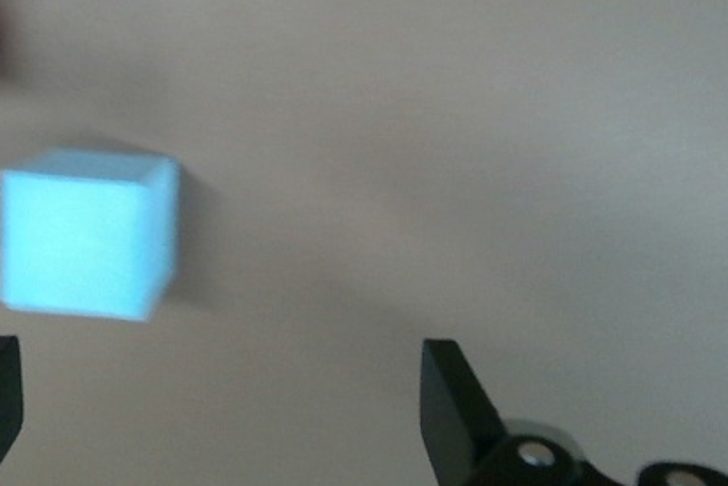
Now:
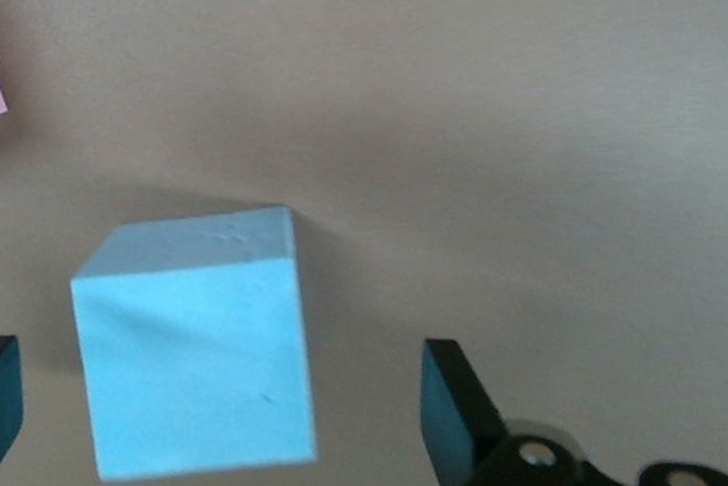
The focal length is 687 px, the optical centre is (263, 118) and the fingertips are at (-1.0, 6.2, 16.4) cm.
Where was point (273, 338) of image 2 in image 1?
[122, 235]
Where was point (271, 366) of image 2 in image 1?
[119, 252]
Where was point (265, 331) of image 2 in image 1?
[118, 229]
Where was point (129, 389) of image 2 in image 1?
[28, 249]
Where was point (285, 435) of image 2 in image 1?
[121, 298]
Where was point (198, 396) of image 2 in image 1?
[71, 262]
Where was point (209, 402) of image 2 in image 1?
[77, 267]
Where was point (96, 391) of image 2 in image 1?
[8, 246]
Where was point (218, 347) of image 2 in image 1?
[89, 233]
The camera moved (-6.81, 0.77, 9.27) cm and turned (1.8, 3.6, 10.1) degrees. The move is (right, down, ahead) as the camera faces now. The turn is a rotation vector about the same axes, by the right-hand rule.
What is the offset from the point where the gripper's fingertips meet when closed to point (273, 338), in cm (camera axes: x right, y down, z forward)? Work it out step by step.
Same point in image 1: (122, 235)
Lens distortion: small
With the camera's turn undone = (122, 235) rotated by (-1.8, -3.6, -10.1) degrees = (101, 286)
Disparity in x = 101 - 273 = -172 px
Pixels from centre = 101 - 263 = -162 px
Depth = (focal length * move right - pixels from centre * move ahead) / disparity = (687 * (-6.81) - (-162) * 9.27) / (-172) = (-4678.47 - (-1501.74)) / (-172) = -3176.73 / (-172) = 18.5 cm
Right of the camera = (x - centre x) * depth / focal length = (273 - 263) * 18.5 / 687 = 0.3 cm
Down from the camera = (y - centre y) * depth / focal length = (338 - 118) * 18.5 / 687 = 5.9 cm
Offset = (right, down, depth) - fingertips = (0.3, 5.9, 18.5) - (-1.0, 6.2, 16.4) = (1.3, -0.3, 2.1) cm
Between the fingers? no
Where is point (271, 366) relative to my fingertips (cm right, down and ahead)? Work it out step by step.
Same point in image 1: (119, 252)
Lens distortion: small
With the camera's turn undone = (119, 252) rotated by (-1.8, -3.6, -10.1) degrees = (101, 304)
Disparity in x = 101 - 271 = -170 px
Pixels from centre = 101 - 263 = -162 px
Depth = (focal length * move right - pixels from centre * move ahead) / disparity = (687 * (-6.81) - (-162) * 9.27) / (-170) = (-4678.47 - (-1501.74)) / (-170) = -3176.73 / (-170) = 18.7 cm
Right of the camera = (x - centre x) * depth / focal length = (271 - 263) * 18.7 / 687 = 0.2 cm
Down from the camera = (y - centre y) * depth / focal length = (366 - 118) * 18.7 / 687 = 6.8 cm
Offset = (right, down, depth) - fingertips = (0.2, 6.8, 18.7) - (-1.0, 6.2, 16.4) = (1.2, 0.6, 2.3) cm
Between the fingers? no
